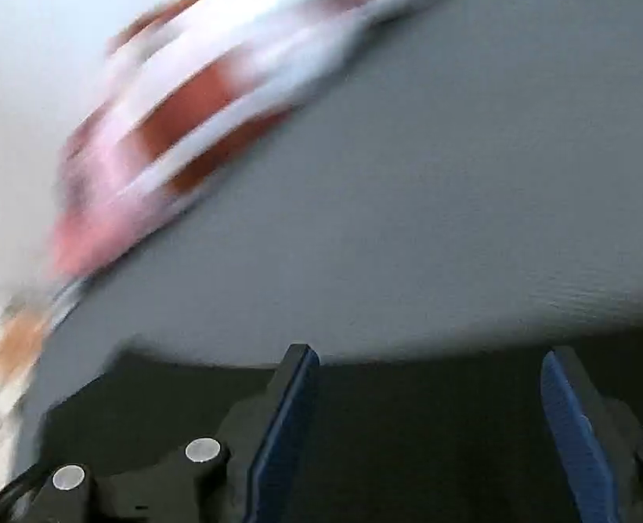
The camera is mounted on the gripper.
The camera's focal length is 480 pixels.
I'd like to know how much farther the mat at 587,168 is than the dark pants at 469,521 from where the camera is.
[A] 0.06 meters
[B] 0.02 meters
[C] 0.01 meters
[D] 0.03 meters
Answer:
D
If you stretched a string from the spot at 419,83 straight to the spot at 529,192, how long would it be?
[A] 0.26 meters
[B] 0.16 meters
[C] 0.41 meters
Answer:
B
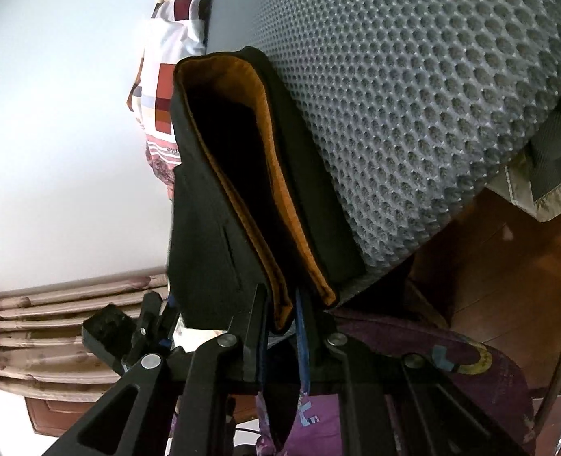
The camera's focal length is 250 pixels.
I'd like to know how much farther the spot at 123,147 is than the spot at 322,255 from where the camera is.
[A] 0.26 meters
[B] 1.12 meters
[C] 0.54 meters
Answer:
C
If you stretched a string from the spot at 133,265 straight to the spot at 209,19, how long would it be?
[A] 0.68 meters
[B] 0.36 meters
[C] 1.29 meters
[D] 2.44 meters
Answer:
C
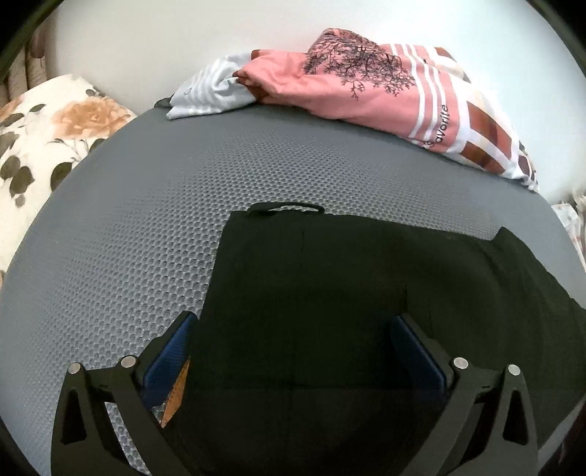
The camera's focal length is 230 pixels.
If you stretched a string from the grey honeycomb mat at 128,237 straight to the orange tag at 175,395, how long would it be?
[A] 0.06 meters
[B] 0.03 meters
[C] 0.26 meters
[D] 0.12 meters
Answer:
D
